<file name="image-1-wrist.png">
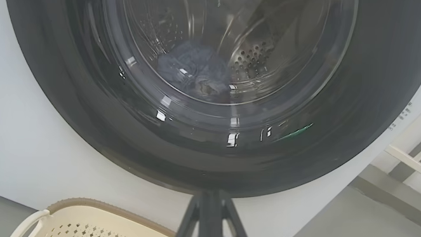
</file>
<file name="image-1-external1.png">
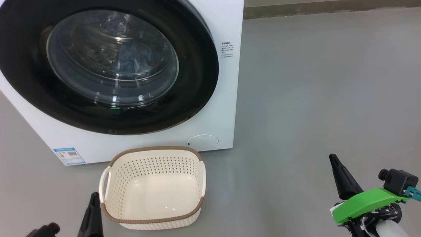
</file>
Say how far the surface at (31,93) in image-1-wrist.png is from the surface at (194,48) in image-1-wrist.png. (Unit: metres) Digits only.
0.231
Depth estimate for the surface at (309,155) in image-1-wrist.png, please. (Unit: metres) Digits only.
0.429
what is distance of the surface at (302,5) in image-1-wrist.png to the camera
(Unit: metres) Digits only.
0.388
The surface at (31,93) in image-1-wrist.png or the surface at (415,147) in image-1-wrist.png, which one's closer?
surface at (31,93) in image-1-wrist.png
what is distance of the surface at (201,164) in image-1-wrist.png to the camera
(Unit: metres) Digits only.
0.445
